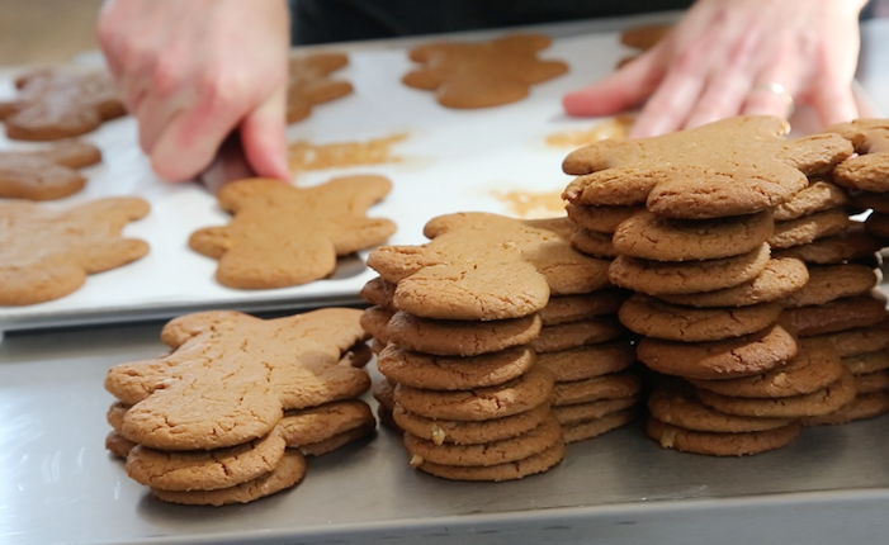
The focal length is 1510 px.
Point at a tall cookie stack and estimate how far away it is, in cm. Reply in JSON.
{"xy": [705, 265], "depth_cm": 49.8}
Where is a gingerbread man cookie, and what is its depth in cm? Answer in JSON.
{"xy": [704, 167], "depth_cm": 51.0}
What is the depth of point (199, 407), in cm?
51.7
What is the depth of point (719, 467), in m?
0.518
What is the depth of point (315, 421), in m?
0.531
